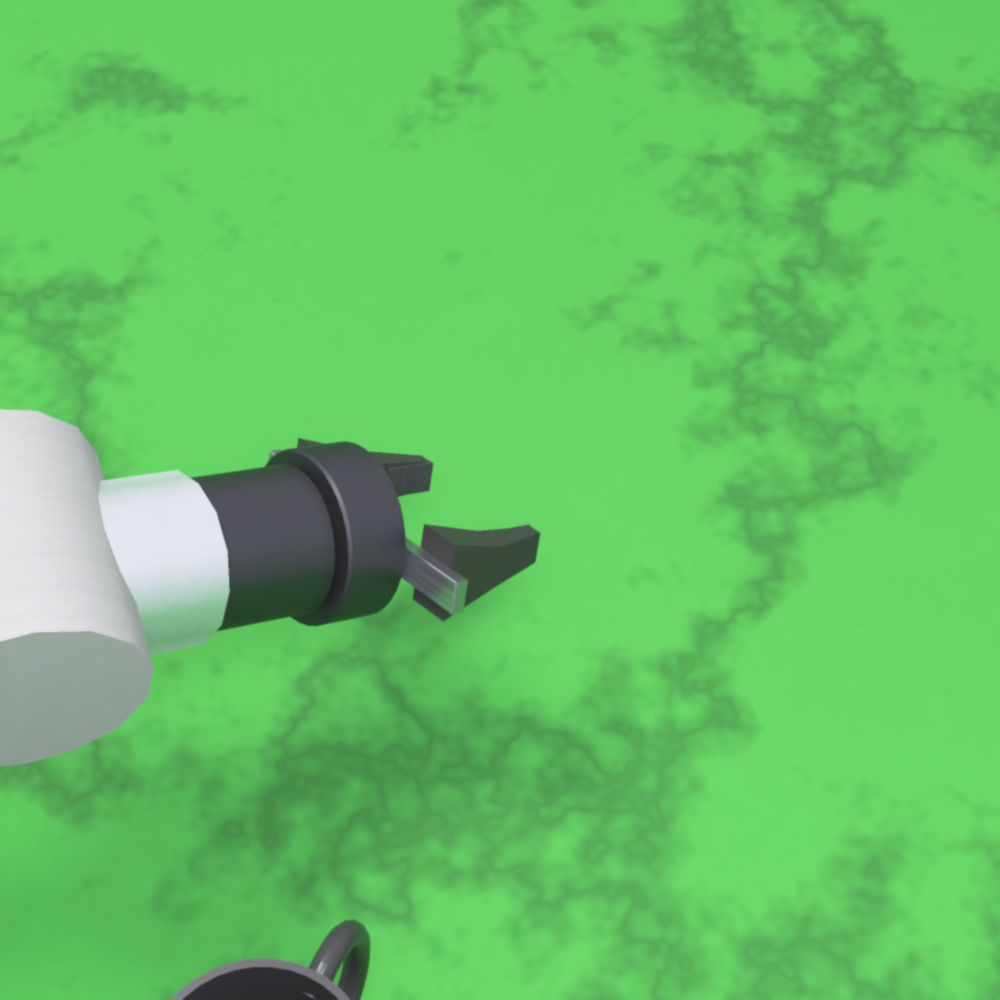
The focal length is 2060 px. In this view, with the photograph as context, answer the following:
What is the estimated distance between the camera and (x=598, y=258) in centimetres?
103.0

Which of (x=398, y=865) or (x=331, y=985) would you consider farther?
(x=398, y=865)

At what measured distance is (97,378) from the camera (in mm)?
983

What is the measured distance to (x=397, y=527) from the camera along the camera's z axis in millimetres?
762

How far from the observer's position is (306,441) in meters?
0.823

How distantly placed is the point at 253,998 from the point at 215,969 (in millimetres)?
32

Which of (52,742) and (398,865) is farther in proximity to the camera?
(398,865)

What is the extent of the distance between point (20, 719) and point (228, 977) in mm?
116

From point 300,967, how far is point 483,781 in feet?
0.585

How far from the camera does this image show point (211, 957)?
82.5cm

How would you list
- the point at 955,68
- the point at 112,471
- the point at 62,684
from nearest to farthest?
the point at 62,684 → the point at 112,471 → the point at 955,68

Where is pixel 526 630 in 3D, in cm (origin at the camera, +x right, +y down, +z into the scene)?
(1.2, 5.8, 91.1)

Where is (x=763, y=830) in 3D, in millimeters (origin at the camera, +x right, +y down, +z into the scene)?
(110, 138, 860)

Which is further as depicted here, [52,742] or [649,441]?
[649,441]

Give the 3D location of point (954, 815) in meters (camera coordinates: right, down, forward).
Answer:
(0.191, 0.133, 0.865)

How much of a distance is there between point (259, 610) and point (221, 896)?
0.158 metres

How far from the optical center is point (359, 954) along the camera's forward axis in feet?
2.500

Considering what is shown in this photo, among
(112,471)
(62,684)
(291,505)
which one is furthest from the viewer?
(112,471)

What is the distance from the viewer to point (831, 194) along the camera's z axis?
105.7 cm

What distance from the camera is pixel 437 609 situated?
76.6cm

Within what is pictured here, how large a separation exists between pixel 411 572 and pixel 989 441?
1.117 feet

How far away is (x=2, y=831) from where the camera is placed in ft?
2.798

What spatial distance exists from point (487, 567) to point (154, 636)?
13.2cm
